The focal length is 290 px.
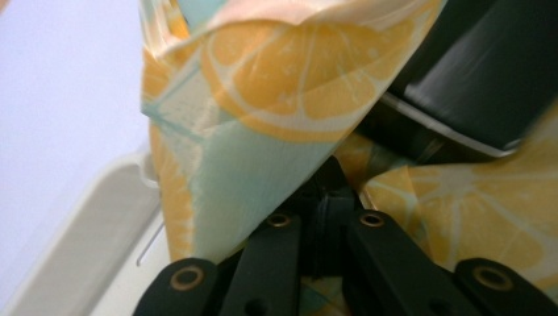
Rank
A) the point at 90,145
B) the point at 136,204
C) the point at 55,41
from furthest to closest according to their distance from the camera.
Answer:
1. the point at 55,41
2. the point at 90,145
3. the point at 136,204

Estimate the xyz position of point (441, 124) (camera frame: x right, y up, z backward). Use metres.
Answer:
(0.053, 0.011, -0.093)

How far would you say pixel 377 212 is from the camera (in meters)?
0.076

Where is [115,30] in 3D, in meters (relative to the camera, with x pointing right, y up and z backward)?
(-0.109, 0.084, -0.188)

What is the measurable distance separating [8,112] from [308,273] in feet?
0.819

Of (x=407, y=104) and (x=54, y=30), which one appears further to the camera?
(x=54, y=30)

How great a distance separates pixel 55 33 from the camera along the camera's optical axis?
0.209m

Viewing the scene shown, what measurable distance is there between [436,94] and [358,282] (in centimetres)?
5.5

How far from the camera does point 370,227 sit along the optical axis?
0.229 feet

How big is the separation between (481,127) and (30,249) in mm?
238

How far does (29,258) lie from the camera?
6.69 inches

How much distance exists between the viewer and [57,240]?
115 mm

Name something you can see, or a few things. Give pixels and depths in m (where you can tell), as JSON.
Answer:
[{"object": "cloth", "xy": [263, 125]}, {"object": "box", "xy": [474, 73], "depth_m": 0.089}]

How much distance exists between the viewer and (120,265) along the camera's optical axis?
144mm

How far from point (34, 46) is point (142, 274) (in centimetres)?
19.8

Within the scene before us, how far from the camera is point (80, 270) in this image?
131 mm

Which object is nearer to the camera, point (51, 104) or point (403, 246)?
point (403, 246)

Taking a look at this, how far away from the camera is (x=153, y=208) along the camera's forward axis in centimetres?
14.3
